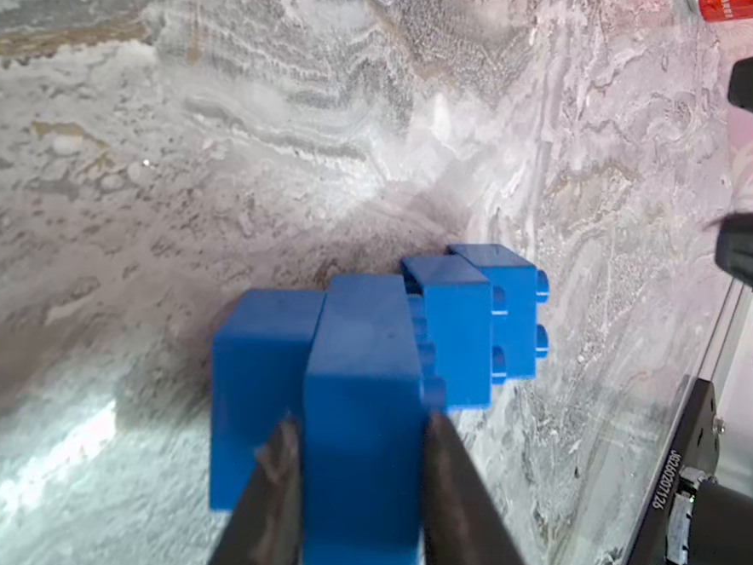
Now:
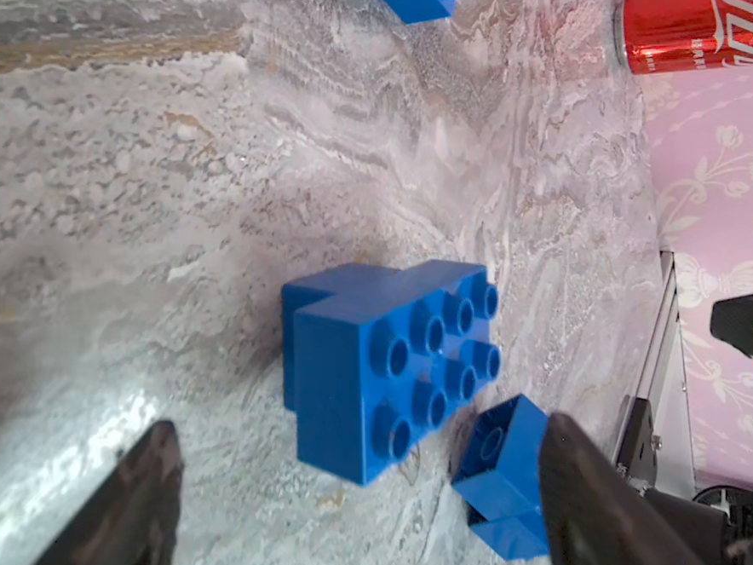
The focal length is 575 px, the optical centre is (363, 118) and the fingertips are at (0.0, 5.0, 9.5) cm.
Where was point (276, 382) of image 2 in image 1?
[206, 420]
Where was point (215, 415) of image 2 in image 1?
[121, 468]
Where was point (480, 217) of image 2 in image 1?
[496, 204]
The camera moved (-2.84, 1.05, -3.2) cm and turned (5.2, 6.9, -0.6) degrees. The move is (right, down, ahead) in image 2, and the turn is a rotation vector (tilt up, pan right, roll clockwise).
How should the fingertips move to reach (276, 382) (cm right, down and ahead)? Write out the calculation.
Same point in image 1: (206, 420)
Lens distortion: small
With the camera's turn undone = (206, 420) rotated by (-5.2, -6.9, 0.6) degrees = (113, 503)
Disparity in x = 113 - 276 = -163 px
Pixels from centre = 113 - 363 = -250 px
Depth = (focal length * move right - pixels from centre * move ahead) / disparity = (575 * (-2.84) - (-250) * (-3.2)) / (-163) = (-1633 - 800) / (-163) = -2433 / (-163) = 14.9 cm
Right of the camera ≈ -2.3 cm
Down from the camera ≈ 6.4 cm
From the fingertips = (right, down, depth) - fingertips = (-2.3, 6.4, 14.9) - (0.0, 5.0, 9.5) = (-2.3, 1.4, 5.4) cm
Would closing now pinch that exact spot? no
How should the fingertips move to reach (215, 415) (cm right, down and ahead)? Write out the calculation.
Same point in image 1: (121, 468)
Lens distortion: small
With the camera's turn undone = (121, 468) rotated by (-5.2, -6.9, 0.6) degrees = (11, 567)
Disparity in x = 11 - 215 = -204 px
Pixels from centre = 11 - 363 = -352 px
Depth = (focal length * move right - pixels from centre * move ahead) / disparity = (575 * (-2.84) - (-352) * (-3.2)) / (-204) = (-1633 - 1126.4) / (-204) = -2759.4 / (-204) = 13.5 cm
Right of the camera ≈ -3.5 cm
Down from the camera ≈ 6.5 cm
From the fingertips = (right, down, depth) - fingertips = (-3.5, 6.5, 13.5) - (0.0, 5.0, 9.5) = (-3.5, 1.5, 4.0) cm
Would closing now pinch that exact spot? no
